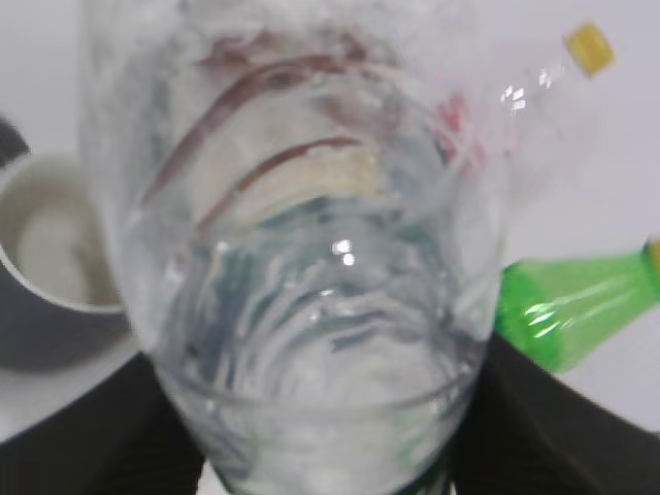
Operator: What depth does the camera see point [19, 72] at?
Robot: It's roughly 34.8cm from the lens.
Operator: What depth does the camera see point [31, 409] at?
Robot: It's roughly 26.7cm from the lens.
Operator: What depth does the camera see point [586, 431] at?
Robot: It's roughly 6.8cm from the lens.
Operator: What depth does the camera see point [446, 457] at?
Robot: It's roughly 9.6cm from the lens.
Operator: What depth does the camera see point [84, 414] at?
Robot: It's roughly 7.3cm from the lens.
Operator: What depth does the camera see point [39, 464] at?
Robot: It's roughly 6.1cm from the lens.
